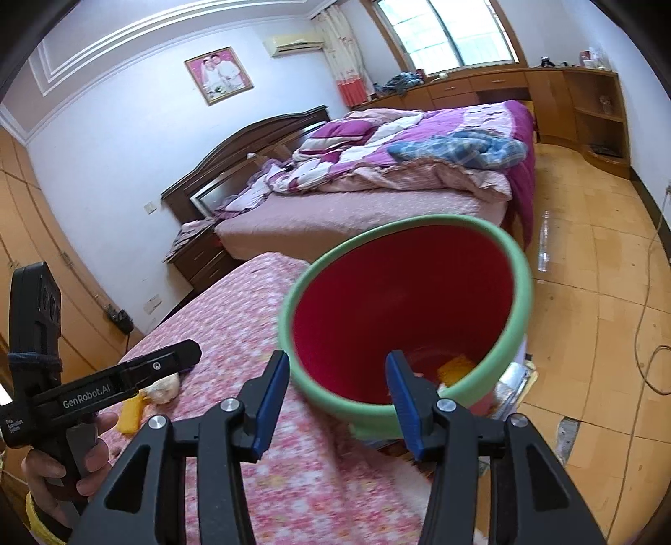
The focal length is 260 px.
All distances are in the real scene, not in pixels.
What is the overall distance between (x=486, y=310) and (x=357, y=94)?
352.3cm

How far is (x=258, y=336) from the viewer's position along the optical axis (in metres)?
0.300

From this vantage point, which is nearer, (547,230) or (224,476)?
(224,476)

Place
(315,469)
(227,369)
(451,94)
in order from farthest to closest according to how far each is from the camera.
1. (451,94)
2. (227,369)
3. (315,469)

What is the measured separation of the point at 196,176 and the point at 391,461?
7.911 ft

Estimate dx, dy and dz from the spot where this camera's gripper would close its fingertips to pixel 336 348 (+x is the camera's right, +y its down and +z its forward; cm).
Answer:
(-0.1, 3.9, 20.5)

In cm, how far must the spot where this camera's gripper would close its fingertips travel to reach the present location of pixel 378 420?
6.7

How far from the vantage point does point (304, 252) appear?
1.029m

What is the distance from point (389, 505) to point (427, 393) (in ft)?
0.506

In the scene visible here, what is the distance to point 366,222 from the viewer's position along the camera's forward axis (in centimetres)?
71.1

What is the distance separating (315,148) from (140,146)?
1.565 meters

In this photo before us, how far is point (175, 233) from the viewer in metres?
1.886

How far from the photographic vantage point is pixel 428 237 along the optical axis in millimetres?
301

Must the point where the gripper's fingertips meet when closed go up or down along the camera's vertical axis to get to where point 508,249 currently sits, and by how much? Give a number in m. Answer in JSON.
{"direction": "up", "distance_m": 0.073}

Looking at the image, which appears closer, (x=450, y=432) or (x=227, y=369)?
(x=450, y=432)

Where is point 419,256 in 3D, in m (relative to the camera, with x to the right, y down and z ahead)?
(0.108, -0.045, 0.324)

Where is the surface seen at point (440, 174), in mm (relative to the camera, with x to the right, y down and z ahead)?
(257, -290, 556)

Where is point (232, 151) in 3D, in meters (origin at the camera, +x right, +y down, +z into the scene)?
(-0.978, -1.318, 2.021)

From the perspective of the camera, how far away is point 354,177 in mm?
846

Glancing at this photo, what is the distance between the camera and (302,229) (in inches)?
37.07

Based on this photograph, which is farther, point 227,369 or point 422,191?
point 422,191

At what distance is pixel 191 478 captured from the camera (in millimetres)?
175

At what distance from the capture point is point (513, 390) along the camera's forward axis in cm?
30.8

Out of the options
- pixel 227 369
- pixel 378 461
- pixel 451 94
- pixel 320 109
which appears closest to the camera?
pixel 378 461

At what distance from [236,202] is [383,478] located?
207.8cm

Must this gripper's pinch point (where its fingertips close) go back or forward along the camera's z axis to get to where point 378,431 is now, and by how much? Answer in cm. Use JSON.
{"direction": "forward", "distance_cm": 3.5}

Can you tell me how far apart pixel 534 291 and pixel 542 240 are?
34.3cm
